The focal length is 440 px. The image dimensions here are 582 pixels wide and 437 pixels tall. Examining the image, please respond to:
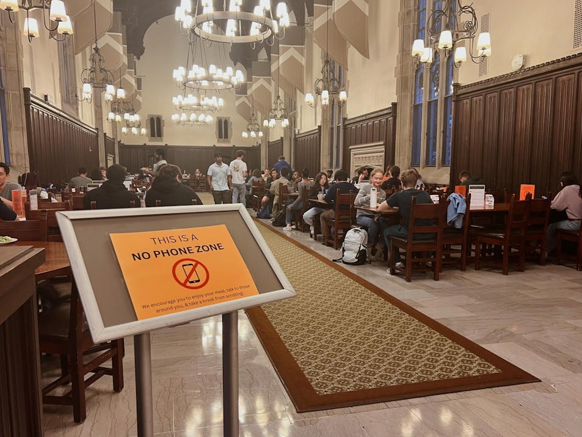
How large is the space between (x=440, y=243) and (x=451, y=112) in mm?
5016

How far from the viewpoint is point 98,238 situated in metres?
1.16

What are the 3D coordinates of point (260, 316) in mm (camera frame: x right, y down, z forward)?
(-255, 816, 3688)

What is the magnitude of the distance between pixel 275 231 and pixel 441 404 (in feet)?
20.5

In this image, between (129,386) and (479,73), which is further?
(479,73)

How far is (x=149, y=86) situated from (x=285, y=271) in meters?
22.9

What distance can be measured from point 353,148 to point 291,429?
11505 millimetres

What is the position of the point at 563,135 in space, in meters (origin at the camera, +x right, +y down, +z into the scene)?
(3.91, -1.18, 6.39)

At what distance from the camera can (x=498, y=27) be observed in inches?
297

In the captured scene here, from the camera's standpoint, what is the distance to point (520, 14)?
23.1 feet

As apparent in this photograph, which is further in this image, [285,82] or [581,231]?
[285,82]

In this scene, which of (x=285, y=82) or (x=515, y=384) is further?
(x=285, y=82)

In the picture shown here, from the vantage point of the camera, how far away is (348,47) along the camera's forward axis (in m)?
13.1

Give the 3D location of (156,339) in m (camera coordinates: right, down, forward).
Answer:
(-1.00, 0.90, 3.27)

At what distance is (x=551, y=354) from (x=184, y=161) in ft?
79.1

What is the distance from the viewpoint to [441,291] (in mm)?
4466

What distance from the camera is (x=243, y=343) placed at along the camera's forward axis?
3.16m

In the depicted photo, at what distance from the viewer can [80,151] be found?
1431 cm

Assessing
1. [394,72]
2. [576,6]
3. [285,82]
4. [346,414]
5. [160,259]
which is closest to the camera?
[160,259]

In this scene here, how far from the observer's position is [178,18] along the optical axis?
362 inches

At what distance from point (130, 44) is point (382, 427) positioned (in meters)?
24.0

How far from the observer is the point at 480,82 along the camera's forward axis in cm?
796

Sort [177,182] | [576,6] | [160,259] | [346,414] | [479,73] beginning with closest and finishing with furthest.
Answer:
[160,259] → [346,414] → [177,182] → [576,6] → [479,73]
